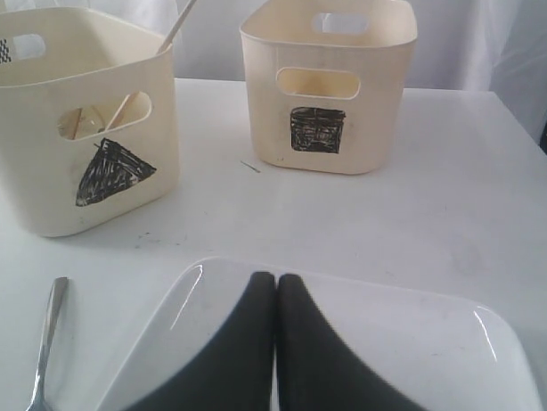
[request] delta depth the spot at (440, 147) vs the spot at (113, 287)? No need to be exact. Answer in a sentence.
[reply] The spot at (440, 147) sits deeper in the scene than the spot at (113, 287), by 18 cm.
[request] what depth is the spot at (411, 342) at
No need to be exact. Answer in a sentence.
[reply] The spot at (411, 342) has a depth from the camera of 32 cm.
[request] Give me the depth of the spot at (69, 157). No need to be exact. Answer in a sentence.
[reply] In camera coordinates, the spot at (69, 157) has a depth of 37 cm.
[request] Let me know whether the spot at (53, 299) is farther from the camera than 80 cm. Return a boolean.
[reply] false
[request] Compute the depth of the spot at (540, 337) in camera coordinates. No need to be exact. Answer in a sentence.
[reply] The distance from the camera to the spot at (540, 337) is 32 cm.
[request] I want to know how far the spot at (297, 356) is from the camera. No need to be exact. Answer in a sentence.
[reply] The spot at (297, 356) has a depth from the camera of 8 cm.
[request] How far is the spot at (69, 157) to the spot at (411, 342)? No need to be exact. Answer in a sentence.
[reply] The spot at (411, 342) lies at a distance from the spot at (69, 157) of about 30 cm.
